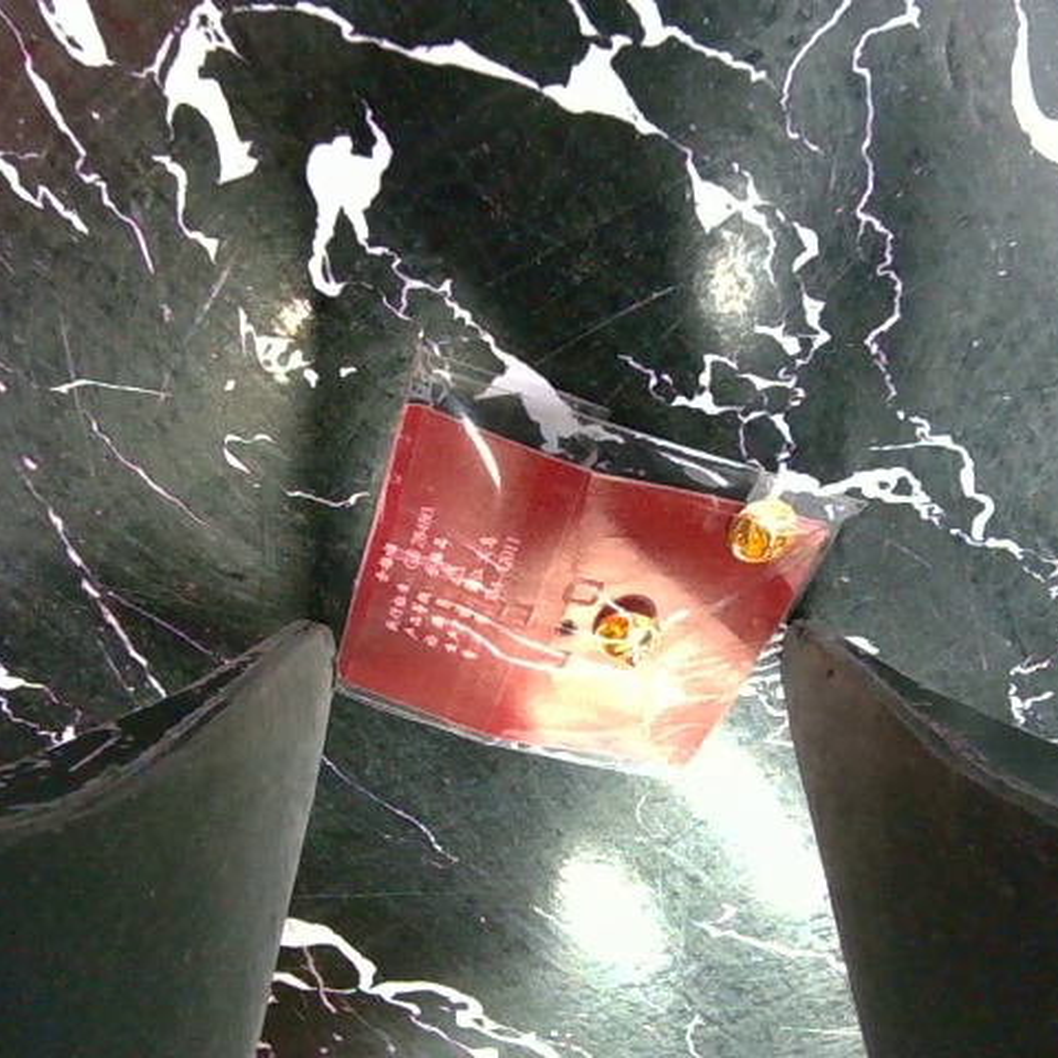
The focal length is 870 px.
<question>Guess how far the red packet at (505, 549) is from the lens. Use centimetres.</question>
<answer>Approx. 13.8 cm.</answer>
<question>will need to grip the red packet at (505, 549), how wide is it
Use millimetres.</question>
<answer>Approx. 69 mm.</answer>
